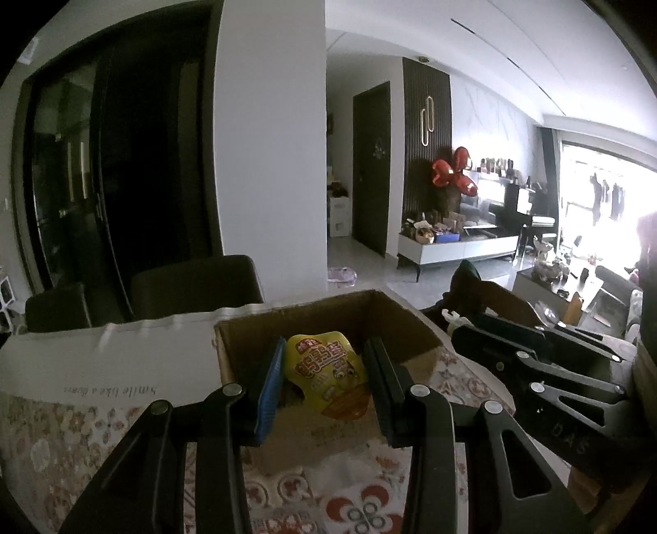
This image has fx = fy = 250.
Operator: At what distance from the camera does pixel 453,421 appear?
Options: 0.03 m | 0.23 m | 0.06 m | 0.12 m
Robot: 0.06 m
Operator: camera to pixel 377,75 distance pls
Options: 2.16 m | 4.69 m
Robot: 2.16 m
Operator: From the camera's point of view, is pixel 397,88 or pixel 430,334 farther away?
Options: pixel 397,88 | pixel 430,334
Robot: pixel 397,88
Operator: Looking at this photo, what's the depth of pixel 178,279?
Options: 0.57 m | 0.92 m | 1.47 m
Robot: 0.57 m
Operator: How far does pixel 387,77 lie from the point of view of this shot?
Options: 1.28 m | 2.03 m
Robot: 2.03 m
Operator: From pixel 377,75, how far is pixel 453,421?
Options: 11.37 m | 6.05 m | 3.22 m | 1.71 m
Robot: 3.22 m
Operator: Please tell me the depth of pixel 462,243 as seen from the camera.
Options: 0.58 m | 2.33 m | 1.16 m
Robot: 2.33 m
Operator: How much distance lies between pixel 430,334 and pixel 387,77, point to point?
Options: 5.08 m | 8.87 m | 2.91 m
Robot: 2.91 m
